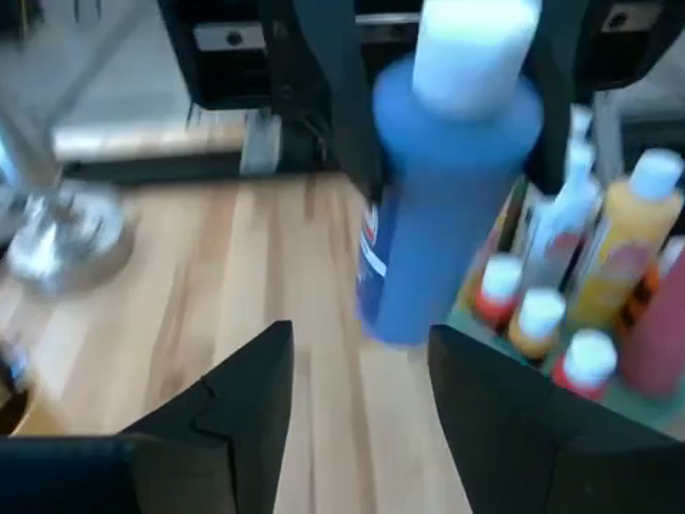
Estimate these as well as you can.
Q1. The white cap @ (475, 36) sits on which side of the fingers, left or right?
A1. Right.

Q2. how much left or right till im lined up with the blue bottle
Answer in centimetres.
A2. Right by 2.5cm.

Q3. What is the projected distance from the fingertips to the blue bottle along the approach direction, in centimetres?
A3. 3.0cm.

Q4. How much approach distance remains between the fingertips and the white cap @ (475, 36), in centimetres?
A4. 1.9cm.

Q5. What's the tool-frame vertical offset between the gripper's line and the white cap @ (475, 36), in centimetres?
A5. Up by 6.8cm.

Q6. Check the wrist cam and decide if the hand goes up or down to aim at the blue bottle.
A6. Up.

